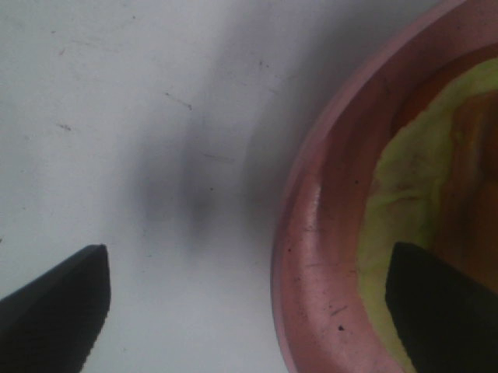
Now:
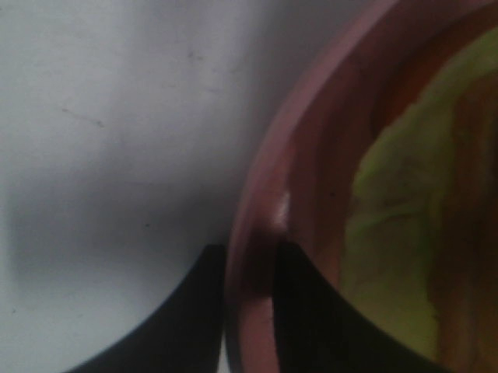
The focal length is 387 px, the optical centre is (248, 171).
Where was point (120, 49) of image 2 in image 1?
[213, 54]
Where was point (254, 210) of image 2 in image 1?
[295, 182]
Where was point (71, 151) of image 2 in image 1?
[166, 124]
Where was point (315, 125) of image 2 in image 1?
[348, 122]
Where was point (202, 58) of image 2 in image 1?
[269, 66]
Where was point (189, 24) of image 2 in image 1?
[263, 41]
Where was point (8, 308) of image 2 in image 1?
[98, 241]
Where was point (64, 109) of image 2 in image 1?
[166, 93]
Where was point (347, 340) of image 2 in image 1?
on the gripper
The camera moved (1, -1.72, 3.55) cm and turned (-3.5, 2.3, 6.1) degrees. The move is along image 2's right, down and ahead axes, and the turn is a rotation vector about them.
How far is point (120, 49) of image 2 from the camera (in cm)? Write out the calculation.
In image 1: (213, 54)
Lens distortion: small
Without the rotation = (213, 54) rotated by (3.5, -2.3, -6.1) degrees = (183, 32)
Disparity in x = 183 - 120 = 63 px
Pixels from centre = 183 - 248 = -65 px
Depth = (focal length * move right - pixels from centre * move ahead) / disparity = (387 * 1 - (-65) * 3.55) / 63 = (387 - (-230.75)) / 63 = 617.75 / 63 = 9.8 cm
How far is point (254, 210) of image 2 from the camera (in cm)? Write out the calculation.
In image 1: (295, 182)
Lens distortion: small
Without the rotation = (295, 182) rotated by (3.5, -2.3, -6.1) degrees = (279, 154)
Disparity in y = 154 - 210 = -56 px
Pixels from centre = 154 - 171 = -17 px
Depth = (focal length * move down - pixels from centre * move ahead) / disparity = (387 * (-1.72) - (-17) * 3.55) / (-56) = (-665.64 - (-60.35)) / (-56) = -605.29 / (-56) = 10.8 cm
